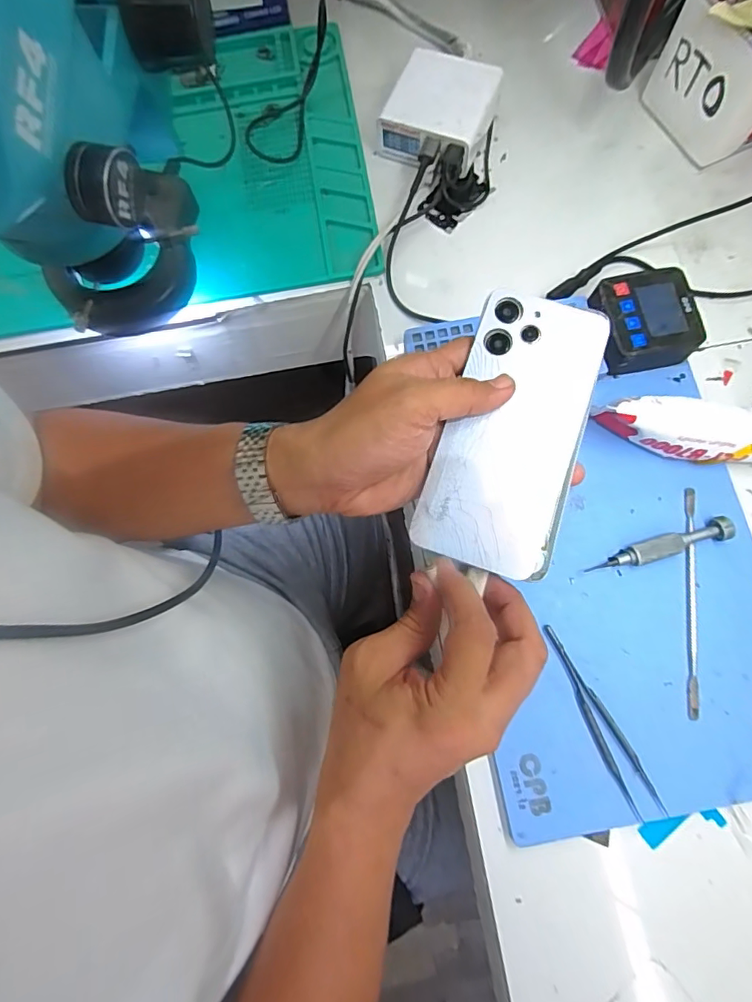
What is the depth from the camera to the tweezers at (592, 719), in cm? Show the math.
Edge pixels: (549, 626), (665, 816)
True size across the view ≈ 15.0 cm
Apparent size = √((665 - 549)² + (816 - 626)²) = 223 px
Focal length ≈ 500 px
Depth = focal length · true size / apparent size = 500 · 15.0 / 223 = 33.6 cm
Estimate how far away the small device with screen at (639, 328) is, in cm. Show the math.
Edge pixels: (604, 354), (704, 325)
True size across the view ≈ 8.2 cm
Apparent size = √((704 - 604)² + (354 - 325)²) = 104 px
Depth = focal length · true size / apparent size = 500 · 8.2 / 104 = 39.4 cm
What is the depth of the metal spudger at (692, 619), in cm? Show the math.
Edge pixels: (689, 488), (692, 720)
True size across the view ≈ 16.6 cm
Apparent size = √((692 - 689)² + (720 - 488)²) = 232 px
Depth = focal length · true size / apparent size = 500 · 16.6 / 232 = 35.8 cm
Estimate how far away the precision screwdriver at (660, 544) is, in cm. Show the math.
Edge pixels: (585, 570), (734, 525)
True size across the view ≈ 11.3 cm
Apparent size = √((734 - 585)² + (570 - 525)²) = 156 px
Depth = focal length · true size / apparent size = 500 · 11.3 / 156 = 36.2 cm
